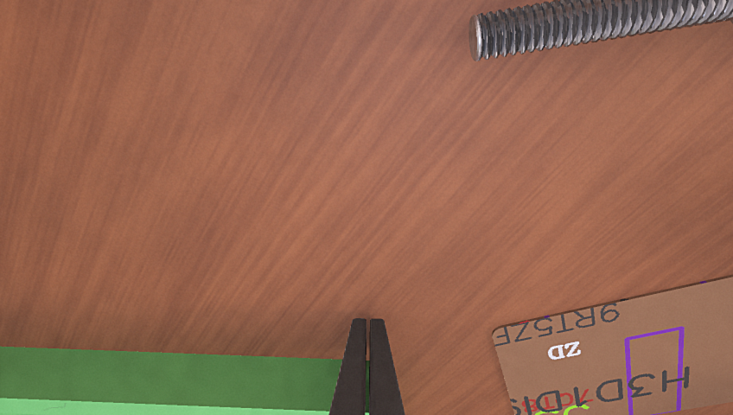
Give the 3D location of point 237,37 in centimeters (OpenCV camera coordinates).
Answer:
(-2.5, -3.3, 7.6)

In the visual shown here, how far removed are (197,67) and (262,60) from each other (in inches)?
0.53

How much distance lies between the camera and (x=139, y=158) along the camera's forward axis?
3.51 inches

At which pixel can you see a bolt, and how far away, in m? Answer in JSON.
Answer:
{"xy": [584, 22], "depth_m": 0.064}

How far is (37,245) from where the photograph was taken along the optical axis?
102 millimetres

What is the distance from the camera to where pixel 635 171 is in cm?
8.7

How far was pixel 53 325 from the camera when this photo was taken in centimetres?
11.7

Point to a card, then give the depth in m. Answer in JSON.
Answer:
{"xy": [624, 354], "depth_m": 0.114}

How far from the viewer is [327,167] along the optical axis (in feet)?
0.29

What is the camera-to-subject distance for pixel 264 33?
0.247 ft

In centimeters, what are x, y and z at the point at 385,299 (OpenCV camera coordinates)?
(0.5, 2.5, 10.8)

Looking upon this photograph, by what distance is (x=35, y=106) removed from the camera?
8.4 centimetres

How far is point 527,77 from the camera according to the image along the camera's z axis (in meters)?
0.08
